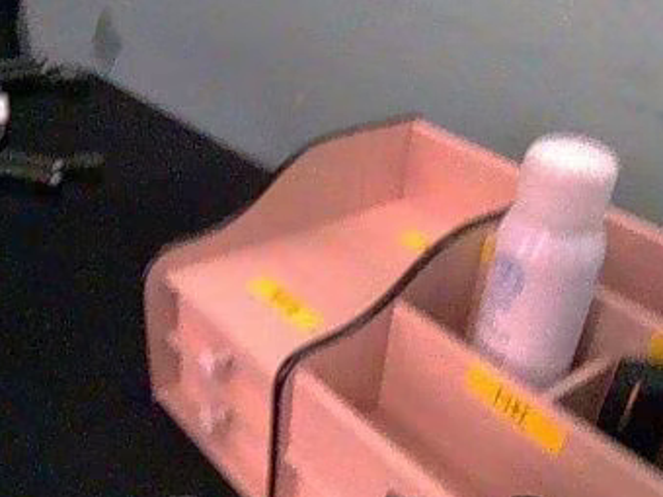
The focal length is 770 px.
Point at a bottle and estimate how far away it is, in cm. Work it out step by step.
Location: (550, 236)
Endpoints: (512, 374), (582, 136)
Apparent size = √((582 − 512)² + (374 − 136)²) = 248 px
Actual size ≈ 10.1 cm
Distance from the camera = focal length × actual size / apparent size = 770 × 10.1 / 248 = 31.4 cm
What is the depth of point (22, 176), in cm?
42.3
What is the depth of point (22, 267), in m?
0.550
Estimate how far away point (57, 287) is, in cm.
53.1
